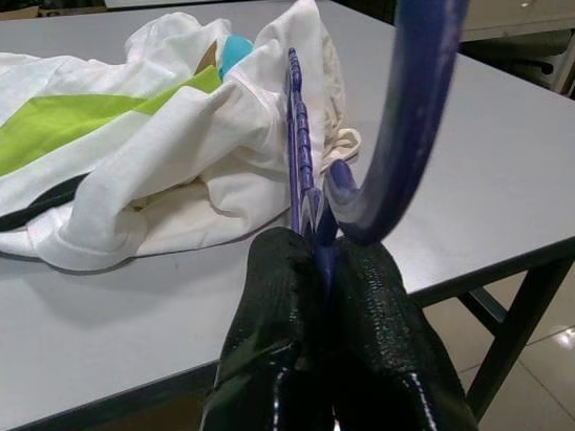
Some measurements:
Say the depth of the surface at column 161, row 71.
The distance between the camera and the surface at column 161, row 71 comes out to 28.4 centimeters.
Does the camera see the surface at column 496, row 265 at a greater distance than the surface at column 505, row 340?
No.
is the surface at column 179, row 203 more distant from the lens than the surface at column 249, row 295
Yes.
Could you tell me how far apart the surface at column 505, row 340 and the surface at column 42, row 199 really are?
The segment joining the surface at column 505, row 340 and the surface at column 42, row 199 has a length of 50.9 centimeters.
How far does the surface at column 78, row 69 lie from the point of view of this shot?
The surface at column 78, row 69 is at a depth of 27.6 centimeters.
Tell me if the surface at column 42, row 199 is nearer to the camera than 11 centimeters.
No.
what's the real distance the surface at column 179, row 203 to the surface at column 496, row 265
The estimated distance from the surface at column 496, row 265 to the surface at column 179, row 203 is 18.3 centimeters.
